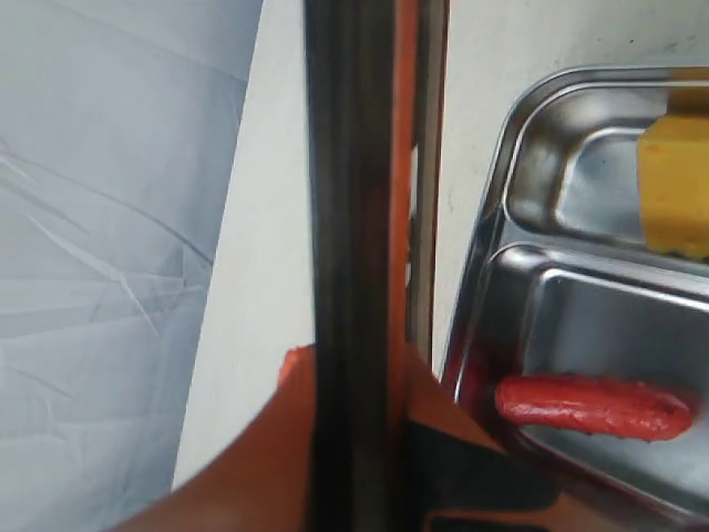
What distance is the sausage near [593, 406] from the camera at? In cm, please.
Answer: 27.3 centimeters
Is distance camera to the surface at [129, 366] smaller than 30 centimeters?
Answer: No
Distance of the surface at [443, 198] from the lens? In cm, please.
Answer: 38.1 centimeters
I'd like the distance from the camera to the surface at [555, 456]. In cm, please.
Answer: 30.6 centimeters
